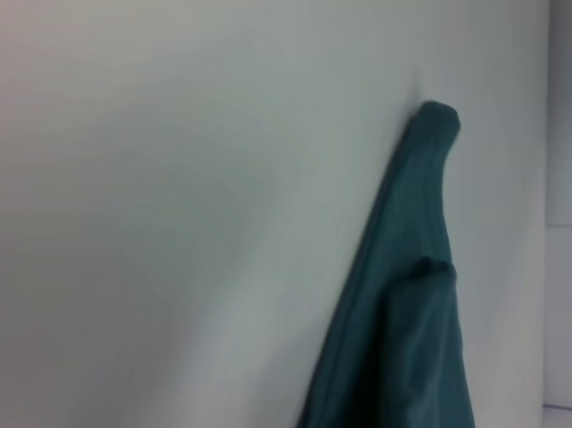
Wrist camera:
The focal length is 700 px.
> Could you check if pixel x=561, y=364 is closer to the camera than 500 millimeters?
No
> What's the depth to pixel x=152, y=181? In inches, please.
5 inches
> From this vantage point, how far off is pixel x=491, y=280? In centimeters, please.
57 centimeters
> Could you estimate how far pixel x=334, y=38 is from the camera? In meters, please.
0.22 meters
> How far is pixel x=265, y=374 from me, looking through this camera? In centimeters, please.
19 centimeters
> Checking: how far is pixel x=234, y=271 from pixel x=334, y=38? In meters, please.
0.09 meters
